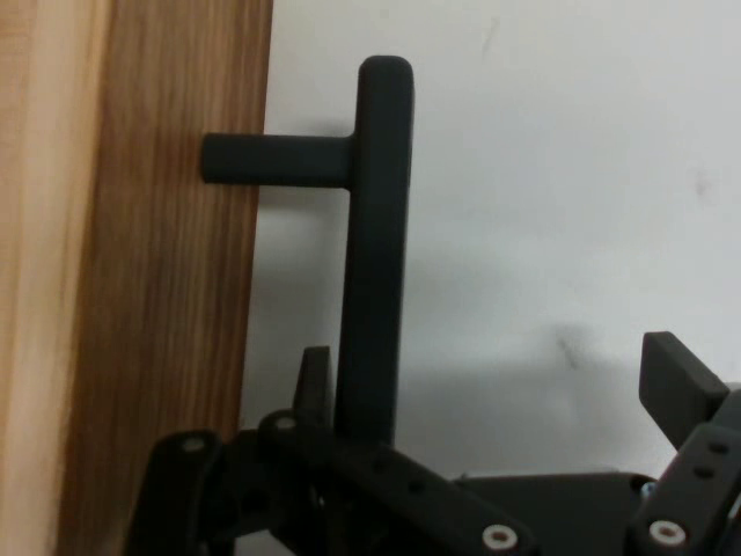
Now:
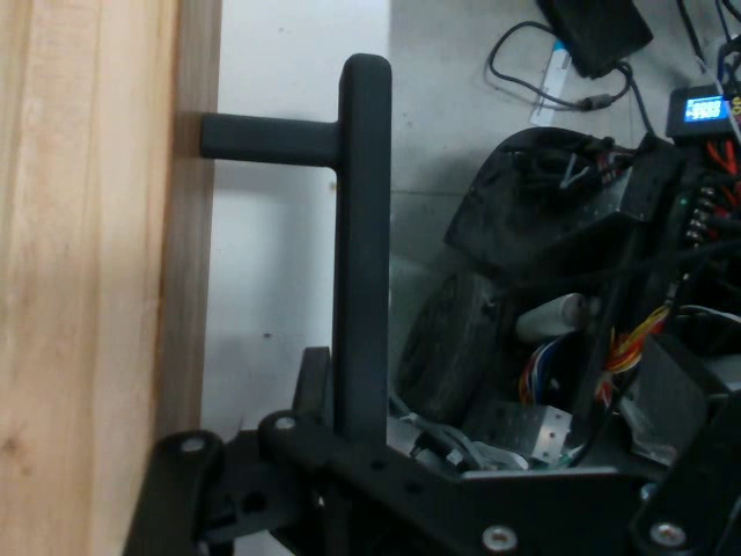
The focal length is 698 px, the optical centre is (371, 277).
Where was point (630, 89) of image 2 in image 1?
out of view
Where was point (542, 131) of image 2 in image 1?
out of view
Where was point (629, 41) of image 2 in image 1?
out of view
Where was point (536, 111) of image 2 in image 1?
out of view
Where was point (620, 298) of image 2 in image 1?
out of view
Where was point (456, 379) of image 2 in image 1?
out of view
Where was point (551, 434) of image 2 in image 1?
out of view
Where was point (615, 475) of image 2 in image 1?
on the gripper
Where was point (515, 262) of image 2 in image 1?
out of view
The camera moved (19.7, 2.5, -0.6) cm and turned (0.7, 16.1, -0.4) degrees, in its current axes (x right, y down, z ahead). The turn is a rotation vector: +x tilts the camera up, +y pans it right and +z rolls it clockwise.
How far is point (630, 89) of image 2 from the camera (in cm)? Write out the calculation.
In image 1: out of view, so can't triangulate
Depth by eye ~ 85.6 cm
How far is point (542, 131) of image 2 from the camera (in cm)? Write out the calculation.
In image 1: out of view, so can't triangulate
Depth by eye ~ 68.9 cm
